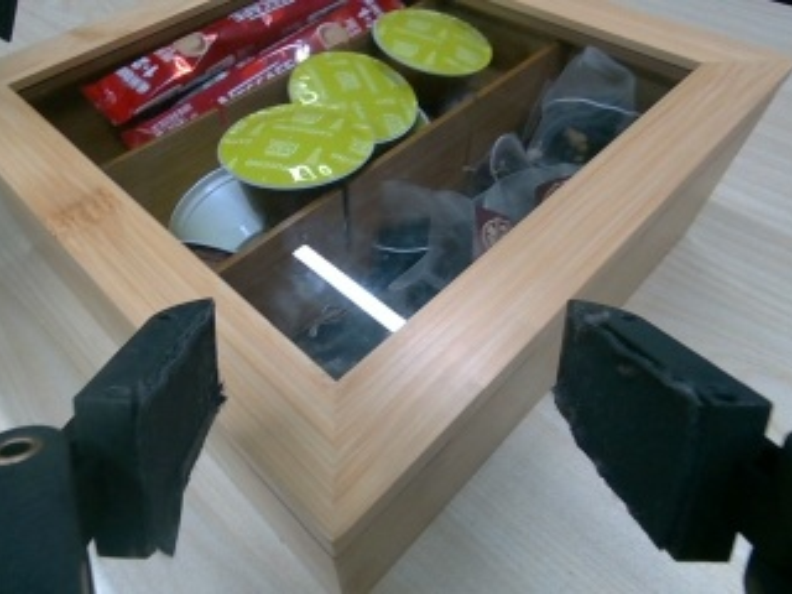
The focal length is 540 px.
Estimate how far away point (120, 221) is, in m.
0.152
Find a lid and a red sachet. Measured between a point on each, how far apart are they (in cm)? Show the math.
Lid: pixel (424, 38), depth: about 23.4 cm
Red sachet: pixel (169, 70), depth: about 22.3 cm
Difference in the image plane: about 10.9 cm
Depth difference = 23.4 - 22.3 = 1.1 cm
Total distance = sqrt(difference in the image plane^2 + depth difference^2) = sqrt(10.9^2 + 1.1^2) = 11.0 cm
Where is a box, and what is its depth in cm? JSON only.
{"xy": [350, 449], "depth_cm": 10.8}
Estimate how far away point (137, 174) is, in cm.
19.8
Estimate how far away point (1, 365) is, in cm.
22.9
